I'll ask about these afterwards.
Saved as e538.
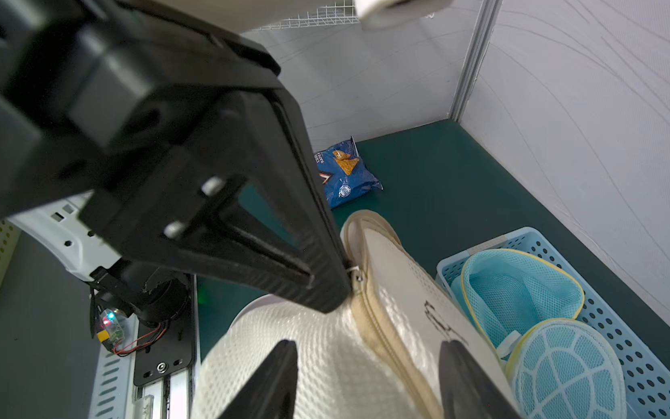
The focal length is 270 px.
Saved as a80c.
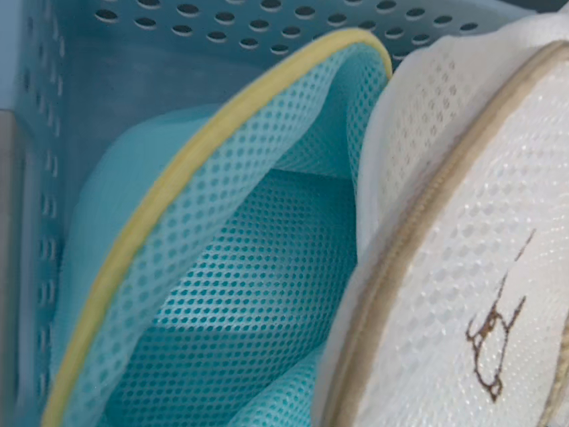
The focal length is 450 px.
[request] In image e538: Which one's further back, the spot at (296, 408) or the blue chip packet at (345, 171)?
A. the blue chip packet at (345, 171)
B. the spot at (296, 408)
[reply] A
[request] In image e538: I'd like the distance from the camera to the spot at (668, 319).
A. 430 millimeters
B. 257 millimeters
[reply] A
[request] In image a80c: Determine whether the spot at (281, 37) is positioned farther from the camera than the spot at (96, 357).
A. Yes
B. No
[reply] A
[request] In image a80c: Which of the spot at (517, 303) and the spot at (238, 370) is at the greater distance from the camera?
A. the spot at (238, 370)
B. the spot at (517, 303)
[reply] A
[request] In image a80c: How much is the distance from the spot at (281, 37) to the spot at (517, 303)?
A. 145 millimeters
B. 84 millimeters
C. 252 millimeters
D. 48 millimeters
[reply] A
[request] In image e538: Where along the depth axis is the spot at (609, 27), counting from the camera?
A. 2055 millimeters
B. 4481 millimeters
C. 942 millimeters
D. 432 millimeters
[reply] D
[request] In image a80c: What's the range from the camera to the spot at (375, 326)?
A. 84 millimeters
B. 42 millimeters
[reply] A
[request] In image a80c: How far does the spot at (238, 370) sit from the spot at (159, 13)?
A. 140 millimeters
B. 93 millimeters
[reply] A
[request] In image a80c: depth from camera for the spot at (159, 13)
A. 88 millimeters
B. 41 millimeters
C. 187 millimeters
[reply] C
